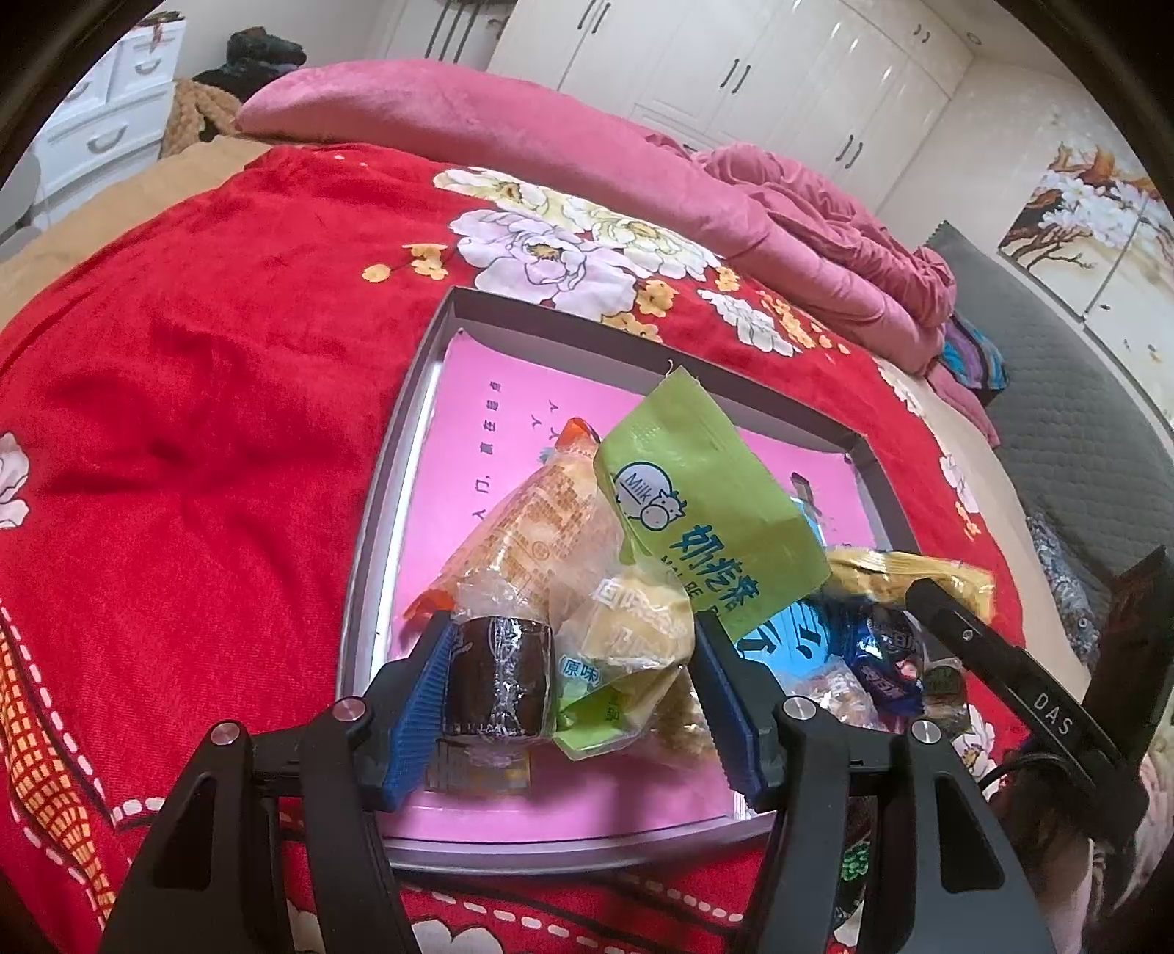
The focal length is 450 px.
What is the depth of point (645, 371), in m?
0.25
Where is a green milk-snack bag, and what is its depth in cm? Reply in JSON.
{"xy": [695, 498], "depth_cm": 10.4}
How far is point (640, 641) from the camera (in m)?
0.10
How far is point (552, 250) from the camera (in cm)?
30.4
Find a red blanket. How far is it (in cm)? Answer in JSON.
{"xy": [197, 395], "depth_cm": 13.2}
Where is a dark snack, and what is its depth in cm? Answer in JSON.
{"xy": [499, 674], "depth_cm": 10.0}
